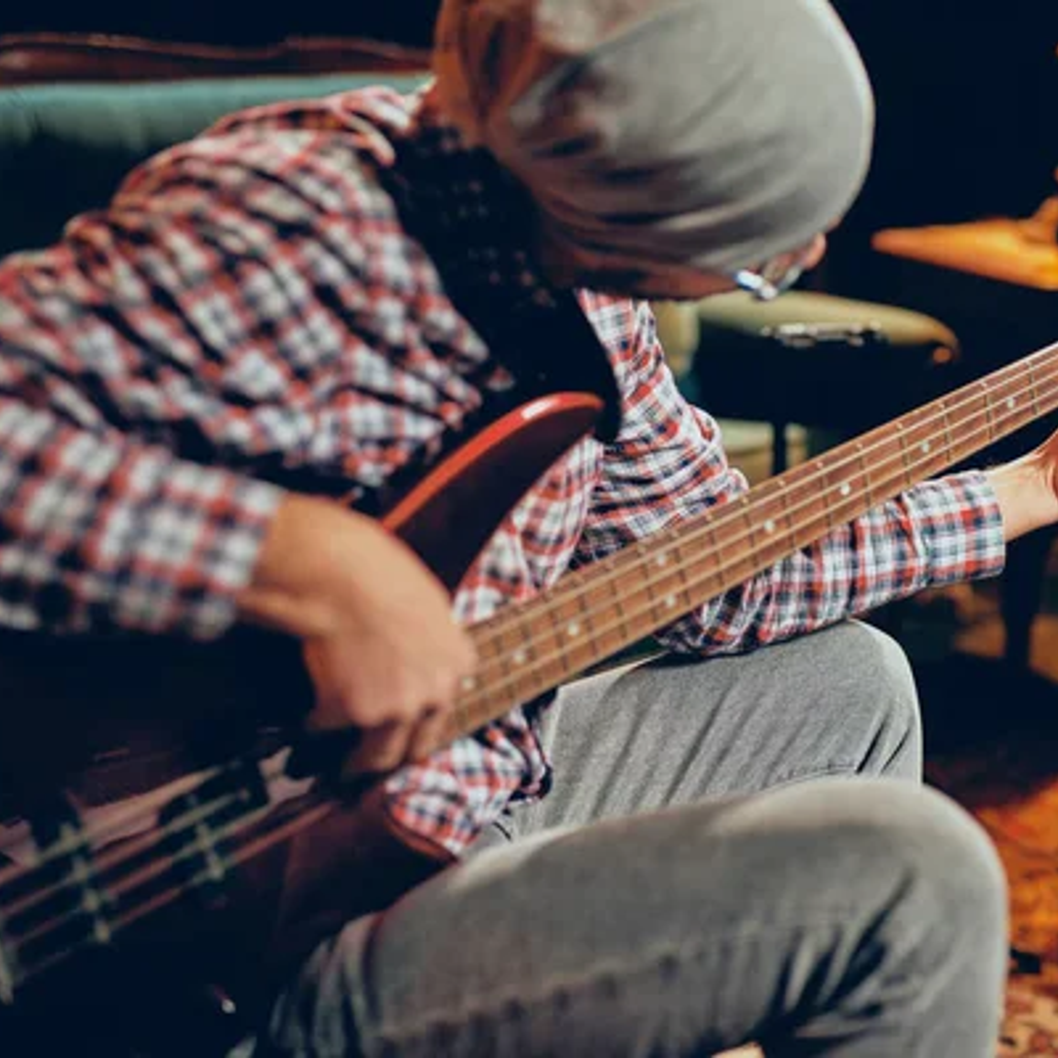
The vector from the guitar strap at column 495, row 289 to the guitar neck at column 765, row 525 has a length of 0.29 m.
In this image, the depth of the guitar strap is roughly 1.59 m.
